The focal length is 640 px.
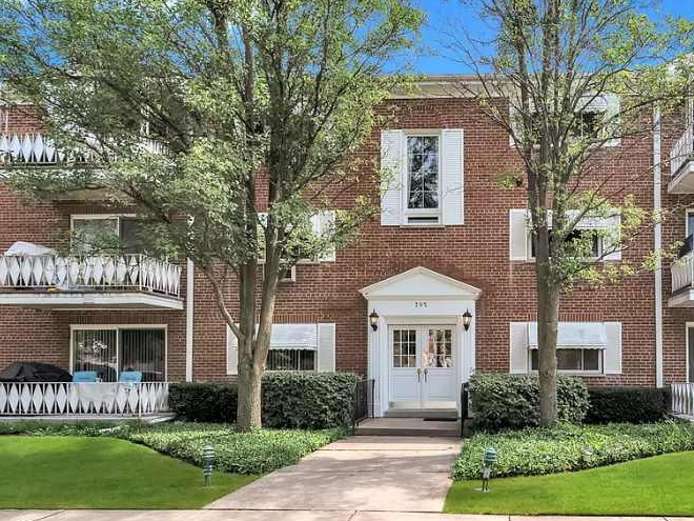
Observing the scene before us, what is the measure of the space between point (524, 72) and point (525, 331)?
6004 mm

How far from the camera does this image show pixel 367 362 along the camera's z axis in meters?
15.0

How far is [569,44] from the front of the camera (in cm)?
1070

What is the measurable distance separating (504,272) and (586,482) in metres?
7.21

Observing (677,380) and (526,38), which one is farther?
(677,380)

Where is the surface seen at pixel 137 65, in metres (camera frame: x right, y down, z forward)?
(-3.13, -2.92, 10.66)

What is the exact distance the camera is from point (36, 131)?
1688 centimetres

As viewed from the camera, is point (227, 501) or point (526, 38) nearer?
point (227, 501)

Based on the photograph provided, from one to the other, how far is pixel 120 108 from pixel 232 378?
23.0 feet

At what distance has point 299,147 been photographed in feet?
38.3

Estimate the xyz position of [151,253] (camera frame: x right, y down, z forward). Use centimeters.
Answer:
(-321, -9, 1138)

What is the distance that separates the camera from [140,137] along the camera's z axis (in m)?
11.5

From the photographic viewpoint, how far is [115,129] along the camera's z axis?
1094 centimetres

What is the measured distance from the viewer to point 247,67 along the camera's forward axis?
37.8ft

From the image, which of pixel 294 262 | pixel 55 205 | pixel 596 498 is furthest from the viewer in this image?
pixel 55 205

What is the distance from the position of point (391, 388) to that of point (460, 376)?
1631 millimetres

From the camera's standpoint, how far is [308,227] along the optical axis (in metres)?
11.5

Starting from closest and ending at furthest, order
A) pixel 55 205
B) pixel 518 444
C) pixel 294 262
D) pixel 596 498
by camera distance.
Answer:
pixel 596 498 → pixel 518 444 → pixel 294 262 → pixel 55 205

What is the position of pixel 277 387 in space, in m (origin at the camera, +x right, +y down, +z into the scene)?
(-1.42, 2.66, 13.46)

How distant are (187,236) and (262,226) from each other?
1.22m

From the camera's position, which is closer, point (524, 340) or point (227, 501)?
point (227, 501)

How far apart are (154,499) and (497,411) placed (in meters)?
6.21

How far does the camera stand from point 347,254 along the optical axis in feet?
51.1
